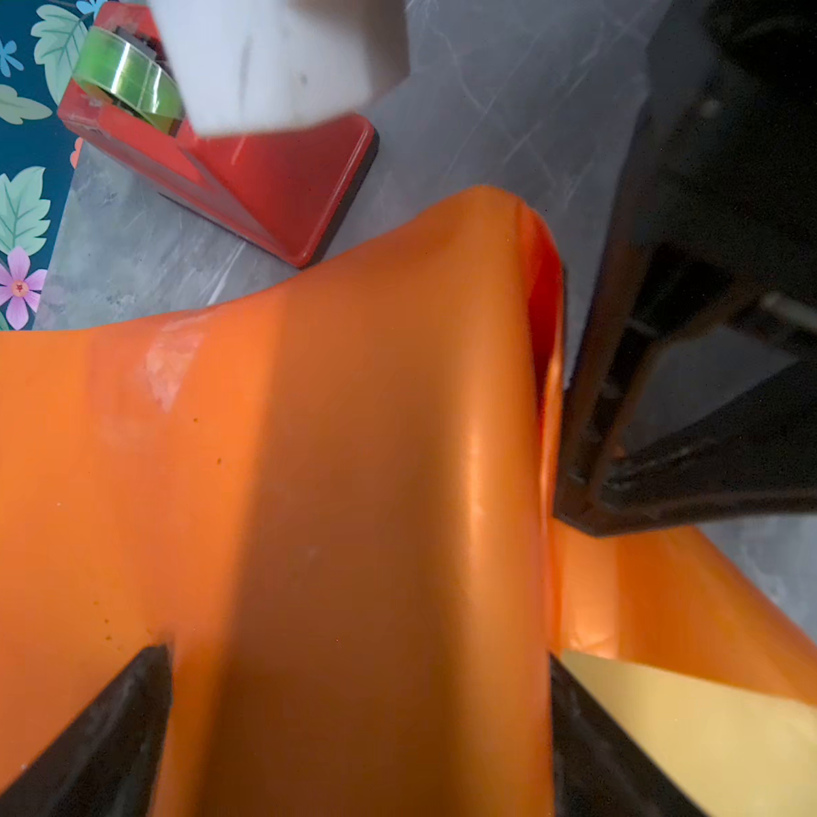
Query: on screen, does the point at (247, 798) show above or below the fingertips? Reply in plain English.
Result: In the image, the point at (247, 798) is below the fingertips.
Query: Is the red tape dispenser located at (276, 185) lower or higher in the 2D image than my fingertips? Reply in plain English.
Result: In the 2D image, the red tape dispenser located at (276, 185) appears higher than the fingertips.
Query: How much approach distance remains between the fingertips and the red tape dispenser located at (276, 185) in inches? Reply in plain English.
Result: Close to 5.0 in.
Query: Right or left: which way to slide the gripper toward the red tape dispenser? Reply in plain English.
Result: The answer is left.
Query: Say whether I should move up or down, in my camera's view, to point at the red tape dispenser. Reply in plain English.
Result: It has to go up to point at the red tape dispenser.
